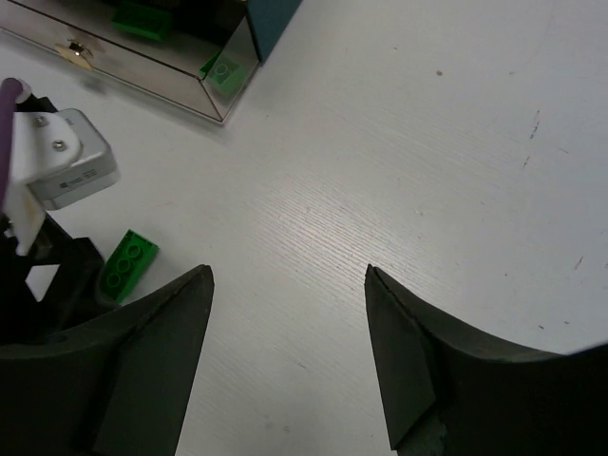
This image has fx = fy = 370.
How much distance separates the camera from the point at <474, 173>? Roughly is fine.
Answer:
It's 14in away.
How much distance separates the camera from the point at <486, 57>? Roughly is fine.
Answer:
It's 15in away.
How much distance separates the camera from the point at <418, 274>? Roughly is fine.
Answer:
It's 13in away.
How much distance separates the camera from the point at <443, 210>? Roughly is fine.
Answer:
It's 14in away.
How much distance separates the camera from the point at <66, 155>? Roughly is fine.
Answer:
It's 7in away.
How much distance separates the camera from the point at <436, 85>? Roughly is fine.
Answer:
It's 15in away.
